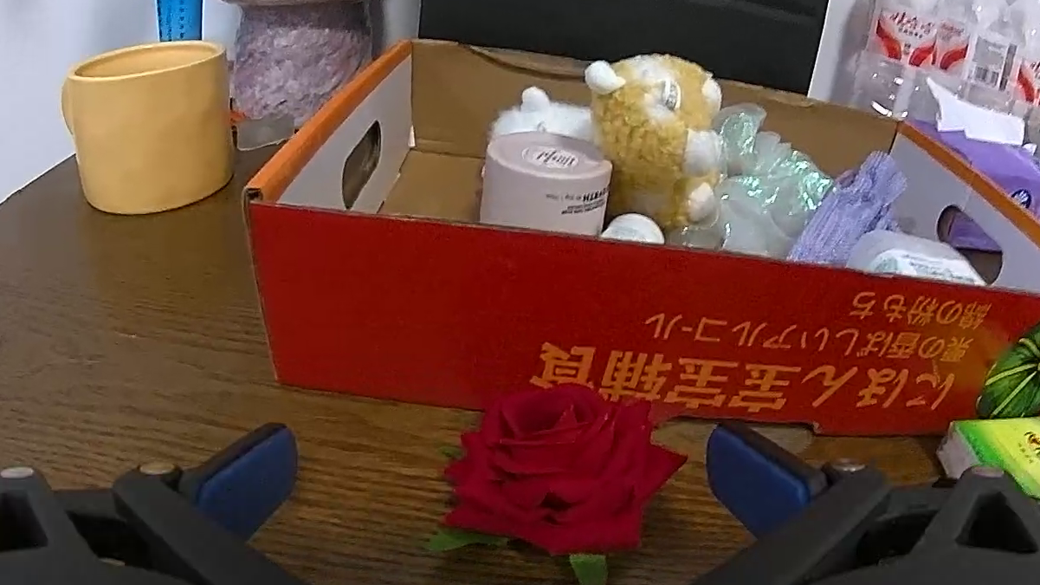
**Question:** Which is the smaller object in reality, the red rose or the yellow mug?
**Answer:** the red rose

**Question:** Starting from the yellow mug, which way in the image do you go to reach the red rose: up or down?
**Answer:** down

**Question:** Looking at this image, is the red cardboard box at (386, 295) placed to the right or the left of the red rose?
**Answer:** left

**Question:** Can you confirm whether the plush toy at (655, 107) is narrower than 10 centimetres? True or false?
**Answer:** true

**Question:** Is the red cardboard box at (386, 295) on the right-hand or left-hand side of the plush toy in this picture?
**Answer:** left

